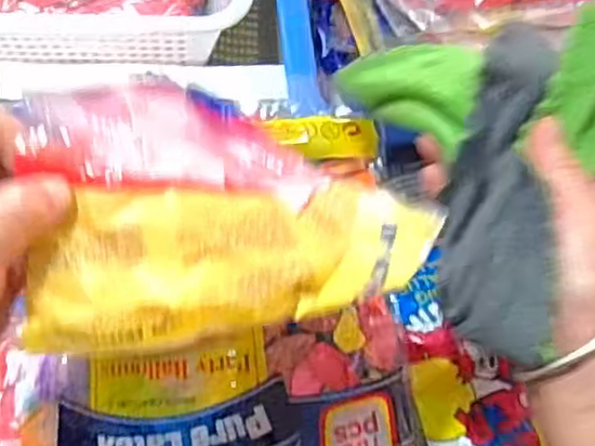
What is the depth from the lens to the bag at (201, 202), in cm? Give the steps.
Opposite edges: (31, 259), (436, 237)
Real size across the view ≈ 17.7 cm
Apparent size = sqrt((436 - 31)^2 + (259 - 237)^2) = 406 px
Focal length ≈ 740 px
Distance from the camera = focal length * real size / apparent size = 740 * 17.7 / 406 = 32.3 cm
